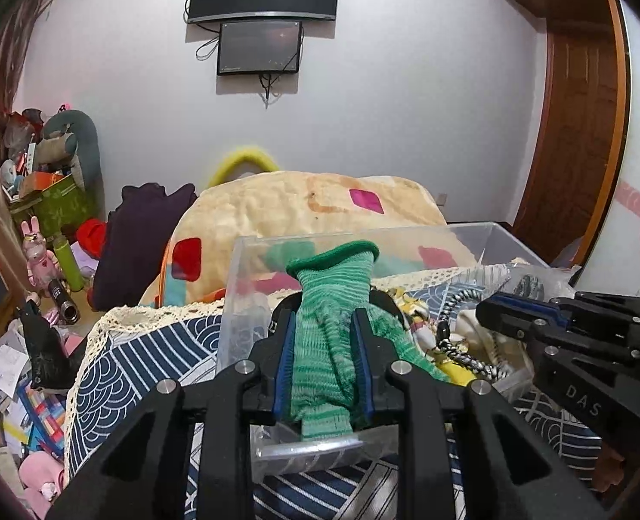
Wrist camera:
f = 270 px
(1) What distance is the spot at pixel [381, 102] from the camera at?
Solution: about 48.7 inches
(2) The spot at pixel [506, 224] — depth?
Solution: about 76.3 inches
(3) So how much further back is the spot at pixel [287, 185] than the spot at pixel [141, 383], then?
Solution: about 18.9 inches
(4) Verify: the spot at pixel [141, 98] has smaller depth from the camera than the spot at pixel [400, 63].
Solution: yes
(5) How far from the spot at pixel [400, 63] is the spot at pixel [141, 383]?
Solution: about 63.6 inches
